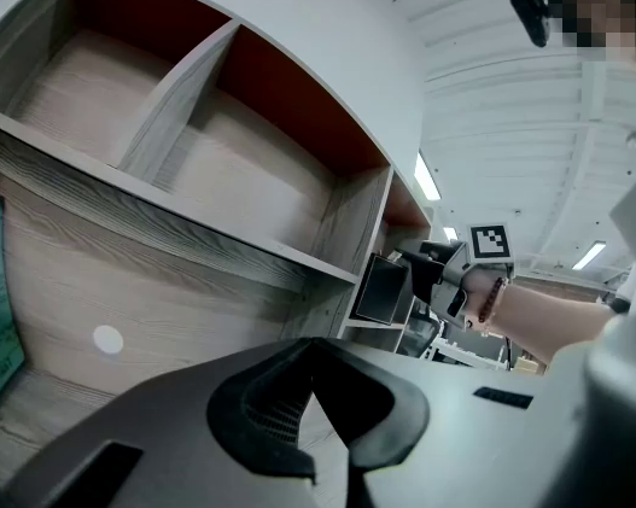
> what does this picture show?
a tilted wrist-camera style view of a wooden shelf unit with empty compartments, with a black gripper in front and someone's arm reaching in at the right.
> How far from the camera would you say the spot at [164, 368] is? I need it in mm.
213
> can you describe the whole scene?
a light wood-grain shelf unit with reddish-brown panels fills the left side, and part of a green object shows at the left edge. on the right, a person's arm with a beaded bracelet is holding a device with a black and white square marker on it. behind that there's a white ceiling with bright lights, and black gripper jaws stick up at the bottom.
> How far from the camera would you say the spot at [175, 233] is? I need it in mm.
204
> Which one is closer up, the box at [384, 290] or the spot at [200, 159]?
spot at [200, 159]
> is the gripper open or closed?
looks like the tips are closed together
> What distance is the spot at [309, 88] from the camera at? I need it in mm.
189
